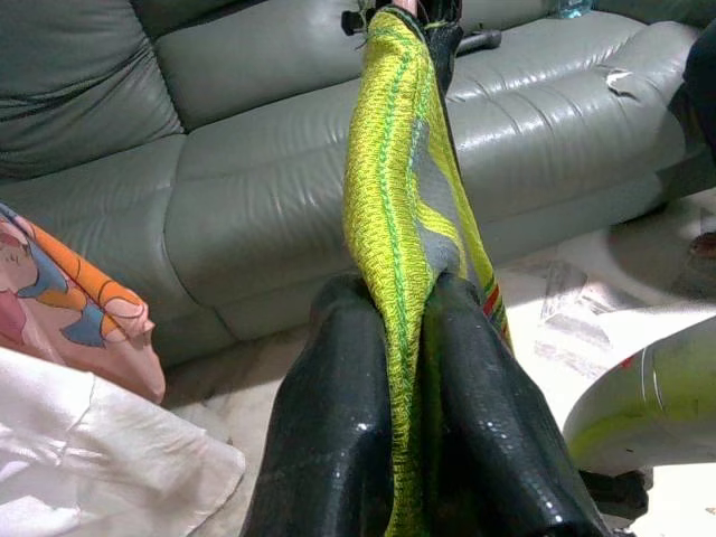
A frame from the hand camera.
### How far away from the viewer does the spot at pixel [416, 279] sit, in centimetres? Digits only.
8.0

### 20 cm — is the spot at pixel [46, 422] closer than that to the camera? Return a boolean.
False

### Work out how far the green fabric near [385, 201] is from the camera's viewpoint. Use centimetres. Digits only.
8.9

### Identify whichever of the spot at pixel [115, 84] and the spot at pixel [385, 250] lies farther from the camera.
spot at pixel [115, 84]

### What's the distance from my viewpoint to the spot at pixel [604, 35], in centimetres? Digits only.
107.8

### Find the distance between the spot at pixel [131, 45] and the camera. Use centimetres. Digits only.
110.3

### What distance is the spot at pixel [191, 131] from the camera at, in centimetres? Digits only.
118.1

